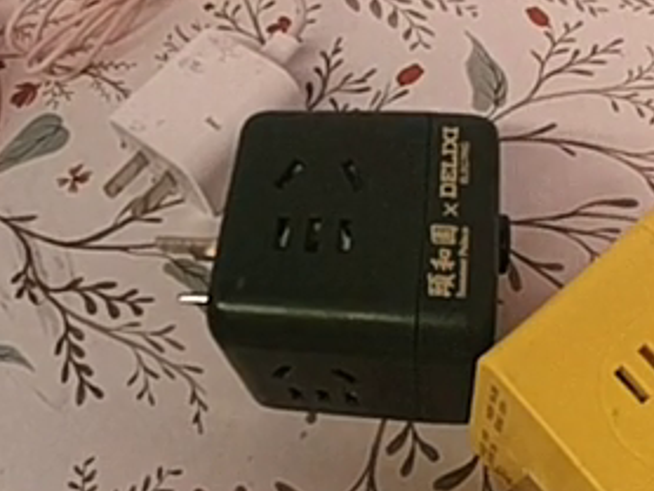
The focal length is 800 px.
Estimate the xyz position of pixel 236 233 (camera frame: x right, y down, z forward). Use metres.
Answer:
(-0.018, -0.002, 0.162)

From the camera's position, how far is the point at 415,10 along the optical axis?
264 mm

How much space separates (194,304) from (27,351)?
52 mm

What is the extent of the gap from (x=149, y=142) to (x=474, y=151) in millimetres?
96

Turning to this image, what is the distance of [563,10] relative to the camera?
0.256 m

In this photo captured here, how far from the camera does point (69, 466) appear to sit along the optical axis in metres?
0.200

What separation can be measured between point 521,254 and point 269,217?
83mm

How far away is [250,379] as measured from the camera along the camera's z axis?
17.6cm

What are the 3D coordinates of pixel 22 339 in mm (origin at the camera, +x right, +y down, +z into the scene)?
(-89, 27, 221)

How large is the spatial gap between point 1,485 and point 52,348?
0.042 meters

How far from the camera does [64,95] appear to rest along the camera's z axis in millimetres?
268

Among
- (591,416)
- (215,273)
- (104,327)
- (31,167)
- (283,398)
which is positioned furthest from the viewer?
(31,167)

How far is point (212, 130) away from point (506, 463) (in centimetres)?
11.5

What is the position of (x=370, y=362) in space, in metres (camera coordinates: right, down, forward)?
(0.009, 0.023, 0.157)

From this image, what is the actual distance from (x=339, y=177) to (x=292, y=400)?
0.182 ft

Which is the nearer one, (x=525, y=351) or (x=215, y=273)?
(x=525, y=351)

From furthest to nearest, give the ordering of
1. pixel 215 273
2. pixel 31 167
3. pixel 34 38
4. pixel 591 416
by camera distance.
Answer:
pixel 34 38, pixel 31 167, pixel 215 273, pixel 591 416

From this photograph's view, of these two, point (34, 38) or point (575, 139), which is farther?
point (34, 38)

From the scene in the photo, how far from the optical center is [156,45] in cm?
27.3

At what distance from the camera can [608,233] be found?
21.4 cm

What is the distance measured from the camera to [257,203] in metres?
0.165

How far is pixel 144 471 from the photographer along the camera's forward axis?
0.197 metres

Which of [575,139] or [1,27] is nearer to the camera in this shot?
[575,139]
